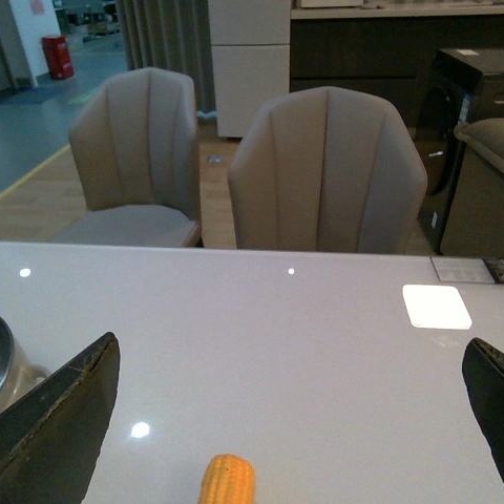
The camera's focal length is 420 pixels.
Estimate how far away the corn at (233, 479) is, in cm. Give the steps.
Actual size ~ 4.6 cm
Endpoints: (203, 479), (254, 479)
Size in pixels = 254 - 203 = 51 px
Depth = focal length * actual size / size in pixels = 420 * 4.6 / 51 = 37.9 cm
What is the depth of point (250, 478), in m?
0.377
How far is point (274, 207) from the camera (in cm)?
109.5
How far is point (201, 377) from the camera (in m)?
0.544
